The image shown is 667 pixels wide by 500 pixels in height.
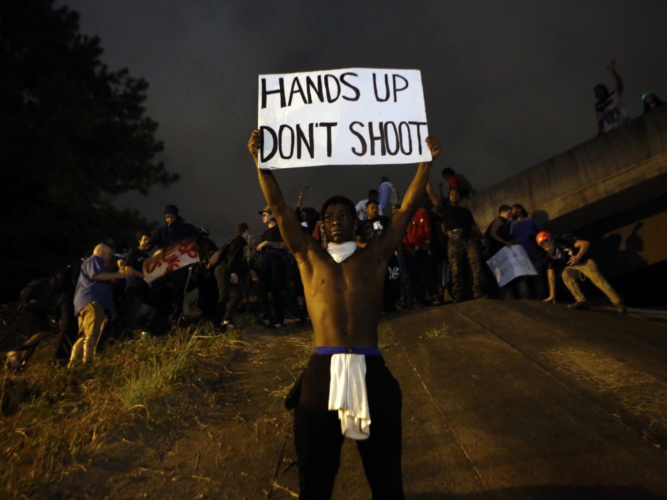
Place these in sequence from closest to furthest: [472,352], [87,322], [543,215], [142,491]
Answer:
[142,491] < [472,352] < [87,322] < [543,215]

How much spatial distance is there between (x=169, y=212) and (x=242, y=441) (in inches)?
171

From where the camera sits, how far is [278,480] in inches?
148

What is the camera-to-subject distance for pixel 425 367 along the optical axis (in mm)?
5419

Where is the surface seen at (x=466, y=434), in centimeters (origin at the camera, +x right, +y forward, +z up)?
(95, 409, -132)

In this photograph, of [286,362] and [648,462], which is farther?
[286,362]

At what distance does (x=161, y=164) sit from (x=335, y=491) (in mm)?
13477

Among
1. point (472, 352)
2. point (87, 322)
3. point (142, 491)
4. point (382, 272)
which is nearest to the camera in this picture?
point (382, 272)

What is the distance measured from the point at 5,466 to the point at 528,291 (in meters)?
7.21

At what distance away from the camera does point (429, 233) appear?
8759 millimetres

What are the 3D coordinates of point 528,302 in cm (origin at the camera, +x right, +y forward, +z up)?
(266, 780, -72)

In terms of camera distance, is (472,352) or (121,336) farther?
(121,336)

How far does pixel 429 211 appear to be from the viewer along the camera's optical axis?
31.4 feet

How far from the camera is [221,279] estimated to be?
7976 millimetres

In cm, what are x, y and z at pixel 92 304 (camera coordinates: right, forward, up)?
(-290, 703, -66)

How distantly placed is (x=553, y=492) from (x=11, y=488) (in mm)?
3433

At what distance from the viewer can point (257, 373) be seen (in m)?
5.79

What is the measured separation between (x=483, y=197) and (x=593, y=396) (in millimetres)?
8353

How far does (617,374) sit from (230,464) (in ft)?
10.8

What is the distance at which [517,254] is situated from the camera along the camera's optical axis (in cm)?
862

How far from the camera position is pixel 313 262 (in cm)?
314

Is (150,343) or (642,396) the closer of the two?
(642,396)

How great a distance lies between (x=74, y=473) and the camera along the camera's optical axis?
4.01 meters
